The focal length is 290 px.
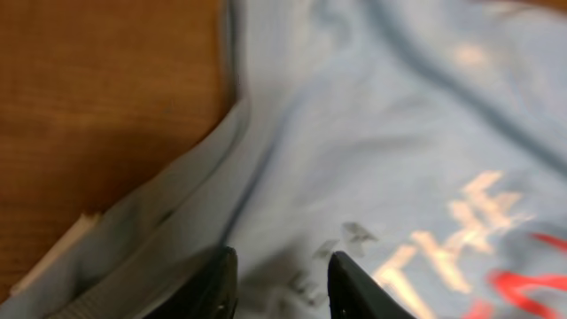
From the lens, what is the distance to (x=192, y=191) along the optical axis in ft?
0.366

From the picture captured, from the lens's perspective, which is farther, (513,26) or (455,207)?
(513,26)

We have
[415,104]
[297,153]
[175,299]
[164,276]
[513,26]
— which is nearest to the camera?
[175,299]

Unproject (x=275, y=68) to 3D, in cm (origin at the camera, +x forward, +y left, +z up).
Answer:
(13.3, 0.5, 4.2)

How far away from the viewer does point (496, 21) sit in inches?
6.84

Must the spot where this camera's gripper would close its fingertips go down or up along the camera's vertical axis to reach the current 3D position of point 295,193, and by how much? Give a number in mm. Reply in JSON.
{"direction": "up", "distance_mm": 20}

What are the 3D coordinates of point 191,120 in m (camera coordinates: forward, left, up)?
(0.120, 0.039, 0.017)

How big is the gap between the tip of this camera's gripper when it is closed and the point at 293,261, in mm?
24

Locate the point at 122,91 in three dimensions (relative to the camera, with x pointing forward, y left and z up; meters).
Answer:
(0.115, 0.066, 0.028)

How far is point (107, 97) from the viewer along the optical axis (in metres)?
0.113

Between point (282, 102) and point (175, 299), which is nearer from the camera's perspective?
point (175, 299)

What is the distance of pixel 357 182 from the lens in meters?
0.133

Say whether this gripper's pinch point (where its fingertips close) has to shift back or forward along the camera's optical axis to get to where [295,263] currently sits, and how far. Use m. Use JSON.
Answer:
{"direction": "forward", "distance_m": 0.022}

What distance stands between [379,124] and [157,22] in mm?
112

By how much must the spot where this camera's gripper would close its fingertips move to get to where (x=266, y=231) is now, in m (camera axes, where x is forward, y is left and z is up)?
(0.021, 0.007, 0.005)

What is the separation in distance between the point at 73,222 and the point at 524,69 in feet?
0.808

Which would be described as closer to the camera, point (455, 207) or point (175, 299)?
point (175, 299)

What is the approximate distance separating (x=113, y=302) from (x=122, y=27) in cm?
10.7

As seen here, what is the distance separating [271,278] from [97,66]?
11.0 cm

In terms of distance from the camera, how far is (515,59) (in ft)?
0.567

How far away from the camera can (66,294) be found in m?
0.095

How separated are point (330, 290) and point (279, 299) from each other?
0.097 ft

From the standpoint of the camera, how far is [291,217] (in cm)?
12.0

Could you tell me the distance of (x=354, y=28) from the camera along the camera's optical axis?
0.147 metres

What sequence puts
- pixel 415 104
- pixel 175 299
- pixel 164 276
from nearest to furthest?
pixel 175 299, pixel 164 276, pixel 415 104

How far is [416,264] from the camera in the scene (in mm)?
134

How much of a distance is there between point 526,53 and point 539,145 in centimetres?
5.8
